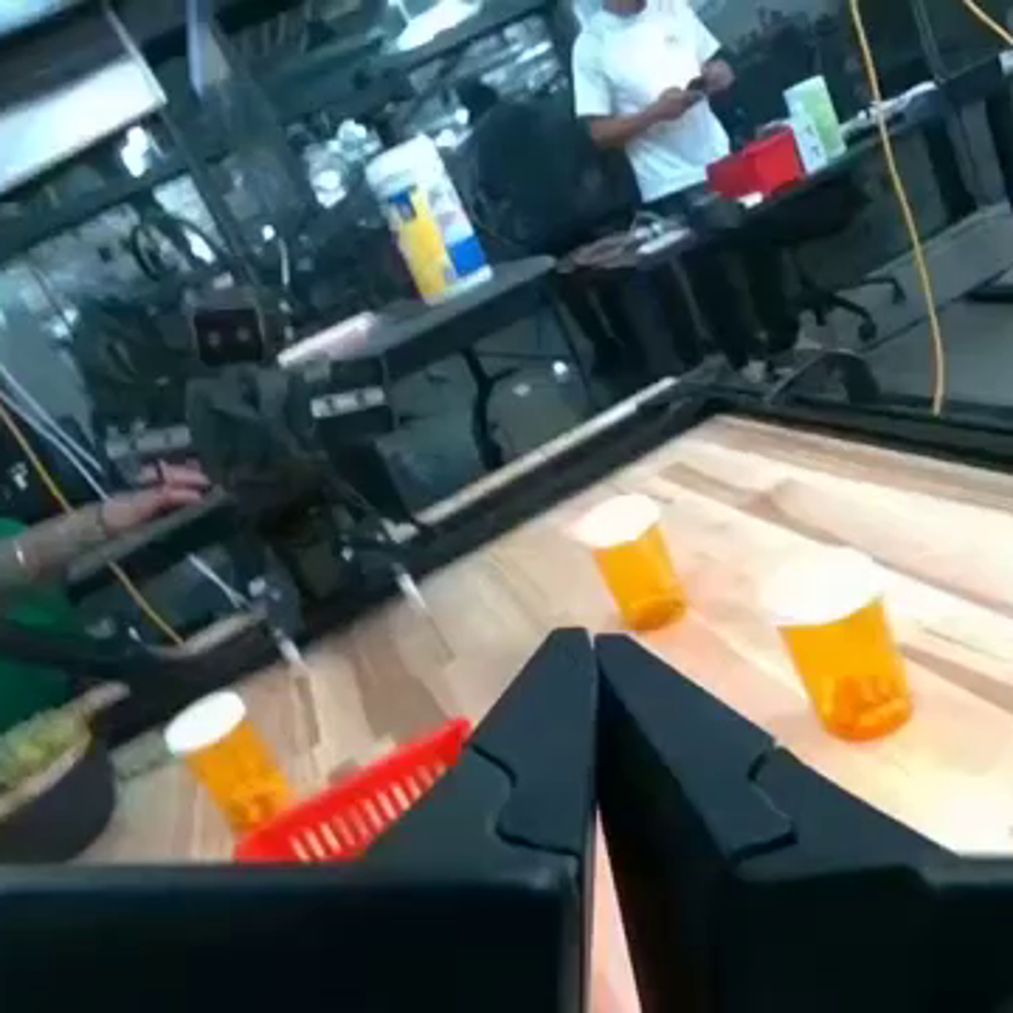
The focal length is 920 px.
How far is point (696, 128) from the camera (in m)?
2.630
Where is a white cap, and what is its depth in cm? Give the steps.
Location: (209, 718)
Edges: (167, 741), (243, 703)
Apparent size = sqrt((243 - 167)^2 + (741 - 703)^2) = 85 px
Actual size: about 4.6 cm
Distance from the camera = focal length * actual size / apparent size = 920 * 4.6 / 85 = 49.8 cm
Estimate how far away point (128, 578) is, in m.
1.189
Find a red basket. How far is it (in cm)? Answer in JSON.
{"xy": [327, 828], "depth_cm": 39.3}
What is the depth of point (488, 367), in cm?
387.2
